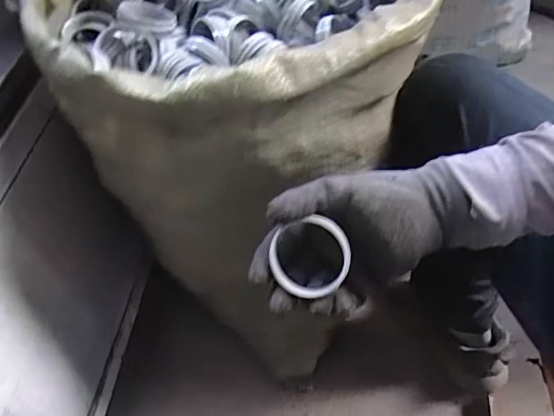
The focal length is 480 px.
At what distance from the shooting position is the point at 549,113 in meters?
0.492

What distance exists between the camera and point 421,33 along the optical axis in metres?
0.438

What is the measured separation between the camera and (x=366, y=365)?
31.69 inches

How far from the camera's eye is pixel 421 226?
36.4cm

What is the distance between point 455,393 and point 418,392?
0.183ft

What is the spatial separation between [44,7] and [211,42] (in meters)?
0.162

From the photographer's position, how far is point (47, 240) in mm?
544

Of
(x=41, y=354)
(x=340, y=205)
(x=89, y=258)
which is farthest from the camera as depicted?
(x=89, y=258)

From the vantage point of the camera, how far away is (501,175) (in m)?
0.366

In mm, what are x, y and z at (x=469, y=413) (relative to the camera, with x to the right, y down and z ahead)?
(295, 314, 739)

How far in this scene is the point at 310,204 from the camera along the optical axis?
347 mm

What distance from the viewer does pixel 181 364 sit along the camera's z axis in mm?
824

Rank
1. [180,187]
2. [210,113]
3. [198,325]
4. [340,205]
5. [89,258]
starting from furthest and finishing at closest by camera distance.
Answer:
1. [198,325]
2. [89,258]
3. [180,187]
4. [210,113]
5. [340,205]

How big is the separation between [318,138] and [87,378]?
475mm

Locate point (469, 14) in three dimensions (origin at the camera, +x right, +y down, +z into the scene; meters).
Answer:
(0.411, -0.411, 1.018)

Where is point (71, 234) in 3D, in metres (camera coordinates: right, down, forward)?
(-0.256, 0.033, 0.597)

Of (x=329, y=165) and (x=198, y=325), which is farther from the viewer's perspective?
(x=198, y=325)

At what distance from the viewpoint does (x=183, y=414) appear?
78.4 centimetres

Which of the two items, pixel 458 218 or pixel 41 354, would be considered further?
pixel 41 354

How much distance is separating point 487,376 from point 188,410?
47.5 cm

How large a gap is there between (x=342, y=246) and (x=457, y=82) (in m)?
0.256

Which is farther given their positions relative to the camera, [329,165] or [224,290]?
[224,290]

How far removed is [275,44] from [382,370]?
56.1 cm
